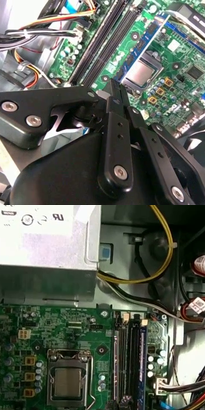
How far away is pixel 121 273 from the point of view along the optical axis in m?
0.286

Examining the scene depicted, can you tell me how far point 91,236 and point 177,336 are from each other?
7.56 inches

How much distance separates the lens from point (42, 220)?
0.425 feet

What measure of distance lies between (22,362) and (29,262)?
6.55 inches

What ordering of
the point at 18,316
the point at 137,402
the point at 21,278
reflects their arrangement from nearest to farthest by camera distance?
1. the point at 21,278
2. the point at 137,402
3. the point at 18,316

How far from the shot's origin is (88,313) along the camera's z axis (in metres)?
0.269

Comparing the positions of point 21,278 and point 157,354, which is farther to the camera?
point 157,354

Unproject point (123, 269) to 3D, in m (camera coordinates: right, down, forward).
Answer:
(0.026, -0.047, 0.287)

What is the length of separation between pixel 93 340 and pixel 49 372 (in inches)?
2.49

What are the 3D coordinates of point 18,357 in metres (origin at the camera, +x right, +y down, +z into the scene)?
(-0.098, 0.058, 0.258)

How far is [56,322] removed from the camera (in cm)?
26.5

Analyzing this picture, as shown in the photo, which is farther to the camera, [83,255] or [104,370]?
[104,370]

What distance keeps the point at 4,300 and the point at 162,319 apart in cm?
19.3

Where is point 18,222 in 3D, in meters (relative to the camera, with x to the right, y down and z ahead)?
(-0.047, -0.048, 0.128)

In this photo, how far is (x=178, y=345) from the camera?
0.285m

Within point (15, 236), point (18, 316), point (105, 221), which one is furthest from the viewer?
point (105, 221)

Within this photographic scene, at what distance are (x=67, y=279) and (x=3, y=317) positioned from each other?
14.3cm

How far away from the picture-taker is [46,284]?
179 mm

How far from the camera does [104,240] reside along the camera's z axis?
11.39 inches

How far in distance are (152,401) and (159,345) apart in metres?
0.066

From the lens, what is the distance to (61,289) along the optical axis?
201 millimetres

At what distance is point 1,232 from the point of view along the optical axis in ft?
0.418

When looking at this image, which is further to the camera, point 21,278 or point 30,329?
point 30,329
